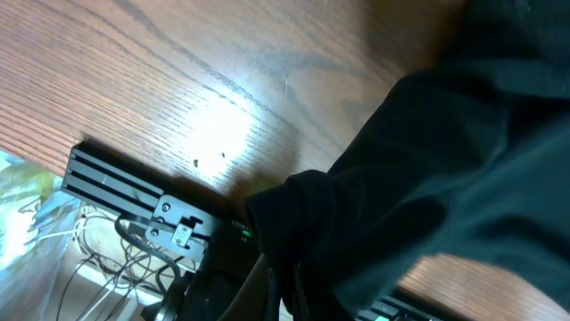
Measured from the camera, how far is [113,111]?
12.33 inches

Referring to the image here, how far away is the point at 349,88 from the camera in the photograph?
29.6cm

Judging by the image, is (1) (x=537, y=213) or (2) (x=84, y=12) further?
(1) (x=537, y=213)

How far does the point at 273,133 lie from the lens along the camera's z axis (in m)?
0.32

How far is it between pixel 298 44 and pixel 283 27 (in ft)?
0.07

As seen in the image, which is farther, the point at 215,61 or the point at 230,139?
the point at 230,139

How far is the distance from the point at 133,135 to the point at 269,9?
19.3 cm

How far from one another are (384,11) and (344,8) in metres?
0.04

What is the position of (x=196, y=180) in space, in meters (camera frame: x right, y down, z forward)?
(-0.101, 0.023, 0.342)

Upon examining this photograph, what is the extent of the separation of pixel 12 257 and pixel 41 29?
1154 mm

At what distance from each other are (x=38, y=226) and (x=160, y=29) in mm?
1178

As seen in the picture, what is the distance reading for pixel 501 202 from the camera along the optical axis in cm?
31.4

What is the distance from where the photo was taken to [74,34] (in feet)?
0.93

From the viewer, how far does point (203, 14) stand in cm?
27.4

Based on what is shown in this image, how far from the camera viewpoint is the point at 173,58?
11.44 inches

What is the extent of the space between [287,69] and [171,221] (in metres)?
0.20

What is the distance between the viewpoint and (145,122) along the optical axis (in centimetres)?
31.7

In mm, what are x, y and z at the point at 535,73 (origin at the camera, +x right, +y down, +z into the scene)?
(225, -78, 266)

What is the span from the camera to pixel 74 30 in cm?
28.4

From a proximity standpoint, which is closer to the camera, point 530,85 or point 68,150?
point 530,85

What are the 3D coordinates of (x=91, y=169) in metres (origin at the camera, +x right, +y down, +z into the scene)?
(-0.209, 0.009, 0.321)
